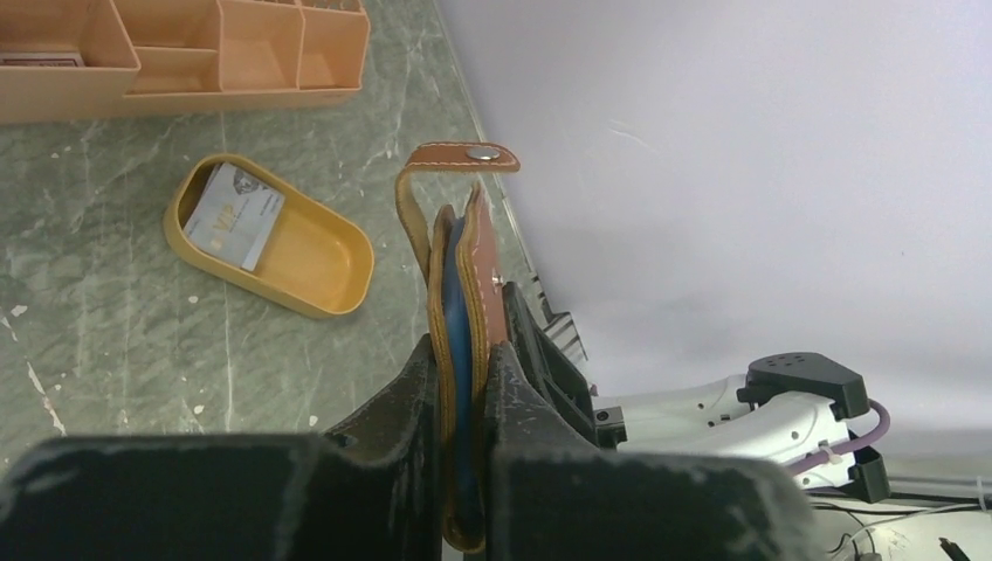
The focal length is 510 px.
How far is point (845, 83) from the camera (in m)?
0.562
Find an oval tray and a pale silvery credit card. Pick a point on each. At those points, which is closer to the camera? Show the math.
Oval tray: pixel (311, 275), depth ≈ 52.3 cm
Pale silvery credit card: pixel (232, 221), depth ≈ 44.6 cm
Compare the depths: 44.6 < 52.3
Closer: pale silvery credit card
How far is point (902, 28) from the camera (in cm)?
52.2
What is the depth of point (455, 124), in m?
0.753
